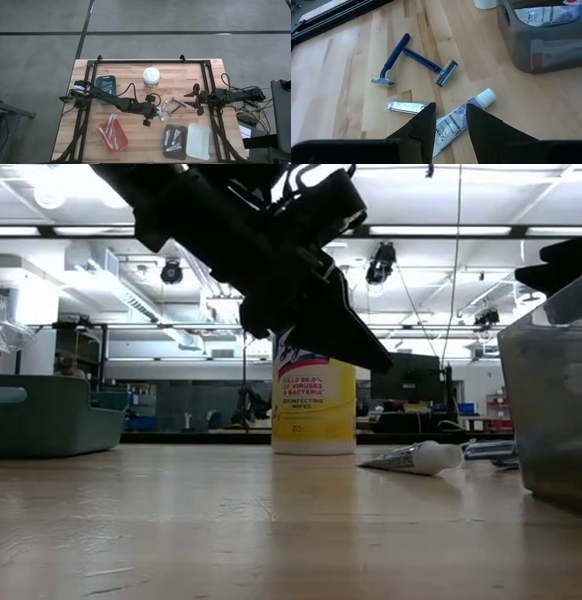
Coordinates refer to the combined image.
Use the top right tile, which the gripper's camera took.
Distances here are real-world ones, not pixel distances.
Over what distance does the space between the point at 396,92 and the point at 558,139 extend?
20.9 cm

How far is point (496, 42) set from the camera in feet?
0.724

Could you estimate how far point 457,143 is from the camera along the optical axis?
0.170 meters

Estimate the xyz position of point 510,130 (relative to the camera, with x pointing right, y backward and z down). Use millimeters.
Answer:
(32, -65, 21)

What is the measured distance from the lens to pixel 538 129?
0.152 m

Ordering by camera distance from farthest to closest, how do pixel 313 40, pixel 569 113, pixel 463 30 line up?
1. pixel 313 40
2. pixel 463 30
3. pixel 569 113

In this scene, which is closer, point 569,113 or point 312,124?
point 569,113

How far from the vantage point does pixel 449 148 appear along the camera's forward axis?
17.1 centimetres

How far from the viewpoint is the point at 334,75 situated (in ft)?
1.000

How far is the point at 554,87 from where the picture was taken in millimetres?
167

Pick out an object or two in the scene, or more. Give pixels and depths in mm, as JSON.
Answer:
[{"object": "foil sachet", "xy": [406, 107], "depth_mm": 203}, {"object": "white-capped tube", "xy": [457, 122], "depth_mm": 167}]

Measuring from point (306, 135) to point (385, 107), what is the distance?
6.09 inches

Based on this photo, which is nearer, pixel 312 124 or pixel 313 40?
pixel 312 124

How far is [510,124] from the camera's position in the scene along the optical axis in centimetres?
16.3

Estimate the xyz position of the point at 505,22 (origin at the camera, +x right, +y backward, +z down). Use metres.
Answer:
(0.084, -0.181, -0.076)

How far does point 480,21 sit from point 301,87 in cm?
39.8

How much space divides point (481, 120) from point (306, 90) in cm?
38.2

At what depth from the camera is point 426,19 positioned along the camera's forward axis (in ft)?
0.976
